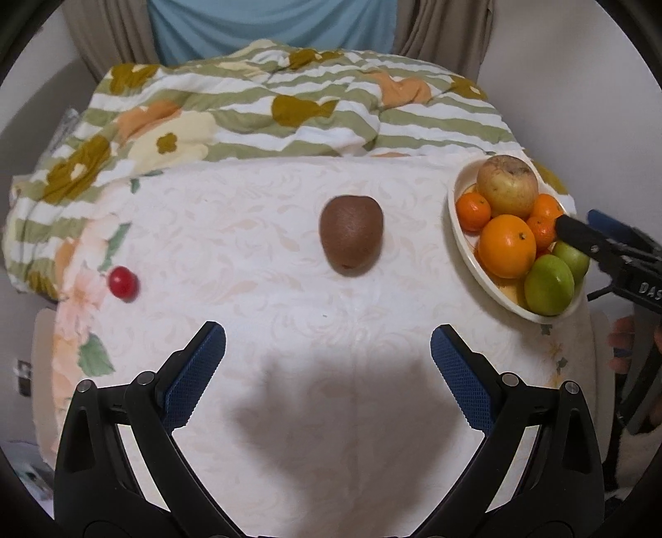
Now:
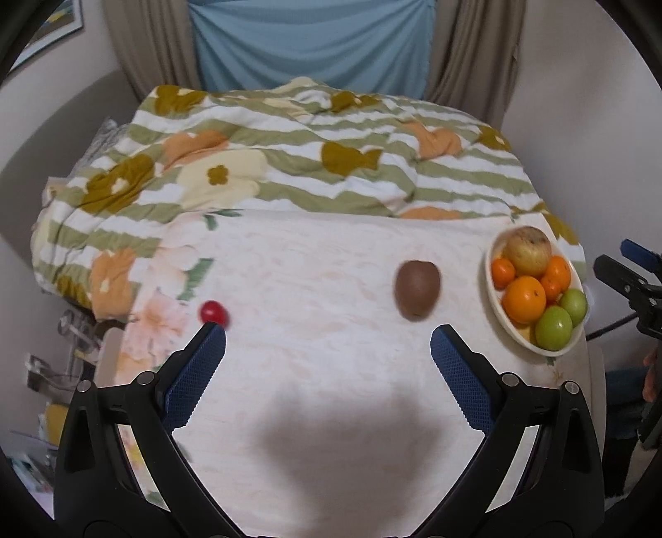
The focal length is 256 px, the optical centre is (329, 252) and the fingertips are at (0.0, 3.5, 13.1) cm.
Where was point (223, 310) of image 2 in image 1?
[132, 276]
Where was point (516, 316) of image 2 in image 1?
[496, 268]
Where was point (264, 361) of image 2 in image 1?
[168, 332]
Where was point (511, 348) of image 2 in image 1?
[492, 312]
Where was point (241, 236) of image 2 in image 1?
[159, 194]
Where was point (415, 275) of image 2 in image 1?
[343, 213]
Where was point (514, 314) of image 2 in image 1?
[493, 266]
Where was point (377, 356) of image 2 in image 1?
[298, 325]
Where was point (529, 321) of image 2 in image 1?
[514, 275]
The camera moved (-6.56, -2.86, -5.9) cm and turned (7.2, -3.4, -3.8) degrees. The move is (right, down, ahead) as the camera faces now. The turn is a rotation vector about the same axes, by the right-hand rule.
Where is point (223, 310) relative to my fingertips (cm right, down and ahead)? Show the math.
Same point in image 1: (132, 276)
Lens distortion: too large to triangulate
Depth by eye ≈ 25.2 cm
Right of the camera ≈ -11.4 cm
Down from the camera ≈ 6.1 cm
From the fingertips = (right, down, depth) − fingertips = (-11.4, 6.1, 25.2) − (0.0, 3.5, 13.1) = (-11.4, 2.6, 12.1) cm
Between the fingers? no
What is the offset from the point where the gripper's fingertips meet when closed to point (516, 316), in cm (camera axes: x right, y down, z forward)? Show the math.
Same point in image 1: (496, 268)
Lens distortion: too large to triangulate
Depth by eye ≈ 23.0 cm
Right of the camera ≈ 21.6 cm
Down from the camera ≈ 7.3 cm
From the fingertips = (right, down, depth) − fingertips = (21.6, 7.3, 23.0) − (0.0, 3.5, 13.1) = (21.6, 3.8, 9.9) cm
Between the fingers? no
